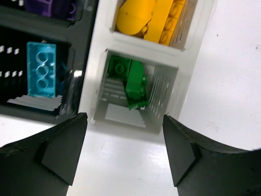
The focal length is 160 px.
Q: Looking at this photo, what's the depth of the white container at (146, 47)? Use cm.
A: 15.5 cm, roughly.
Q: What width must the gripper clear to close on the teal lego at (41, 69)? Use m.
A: About 0.032 m.
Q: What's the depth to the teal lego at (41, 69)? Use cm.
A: 19.2 cm from the camera.
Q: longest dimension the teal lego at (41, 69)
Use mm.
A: I'd guess 64 mm.
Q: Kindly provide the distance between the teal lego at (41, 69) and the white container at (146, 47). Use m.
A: Close to 0.129 m.
